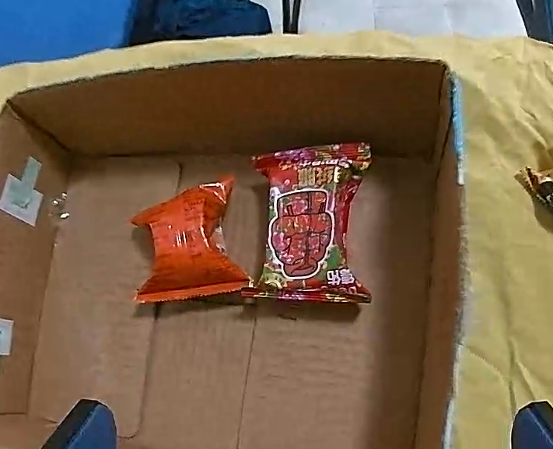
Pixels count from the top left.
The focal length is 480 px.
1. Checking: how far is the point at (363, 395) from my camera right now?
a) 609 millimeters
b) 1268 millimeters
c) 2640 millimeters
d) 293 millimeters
d)
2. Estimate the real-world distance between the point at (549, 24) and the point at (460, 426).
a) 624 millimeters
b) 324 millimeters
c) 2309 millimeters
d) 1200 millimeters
d)
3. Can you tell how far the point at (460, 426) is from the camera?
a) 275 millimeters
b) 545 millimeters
a)
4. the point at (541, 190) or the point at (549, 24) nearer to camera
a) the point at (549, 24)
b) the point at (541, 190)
b)
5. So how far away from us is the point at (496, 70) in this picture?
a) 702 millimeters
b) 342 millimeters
b)
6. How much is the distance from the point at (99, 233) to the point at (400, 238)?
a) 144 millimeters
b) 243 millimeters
b)
